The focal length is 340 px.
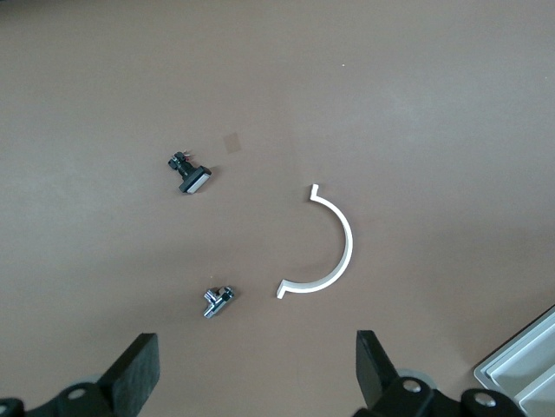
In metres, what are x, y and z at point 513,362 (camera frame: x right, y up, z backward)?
(0.383, -0.246, -0.547)

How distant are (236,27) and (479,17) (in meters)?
0.378

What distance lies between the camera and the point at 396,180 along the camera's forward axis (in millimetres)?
544

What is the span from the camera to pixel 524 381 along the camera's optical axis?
0.545m

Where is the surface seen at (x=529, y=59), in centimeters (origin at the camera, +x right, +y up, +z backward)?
(39.1, 23.9, -52.3)

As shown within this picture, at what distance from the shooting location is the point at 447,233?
552 millimetres

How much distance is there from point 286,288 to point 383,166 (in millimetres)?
253

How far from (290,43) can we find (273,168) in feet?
0.639

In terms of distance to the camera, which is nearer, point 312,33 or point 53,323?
point 312,33

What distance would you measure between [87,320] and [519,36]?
2.760 ft

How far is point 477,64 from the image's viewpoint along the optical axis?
1.722ft

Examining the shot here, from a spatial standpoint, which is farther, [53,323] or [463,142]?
[53,323]

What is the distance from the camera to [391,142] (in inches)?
21.18

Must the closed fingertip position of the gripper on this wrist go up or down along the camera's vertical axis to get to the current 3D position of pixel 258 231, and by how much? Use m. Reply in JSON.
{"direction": "up", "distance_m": 0.031}

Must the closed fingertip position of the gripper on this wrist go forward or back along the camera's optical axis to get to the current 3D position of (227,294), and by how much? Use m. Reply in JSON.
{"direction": "forward", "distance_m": 0.390}

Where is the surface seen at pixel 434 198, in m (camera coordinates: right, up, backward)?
(0.251, 0.023, -0.547)

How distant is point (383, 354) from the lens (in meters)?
0.124

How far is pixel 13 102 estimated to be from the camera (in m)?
0.535

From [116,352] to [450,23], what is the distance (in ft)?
2.521

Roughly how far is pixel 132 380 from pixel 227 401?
21.12 inches

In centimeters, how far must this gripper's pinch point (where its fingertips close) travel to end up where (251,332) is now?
43.3

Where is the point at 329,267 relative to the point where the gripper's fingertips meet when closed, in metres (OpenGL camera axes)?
(0.093, -0.029, -0.395)

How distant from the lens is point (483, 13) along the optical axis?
517 mm

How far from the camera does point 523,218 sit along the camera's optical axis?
1.801ft
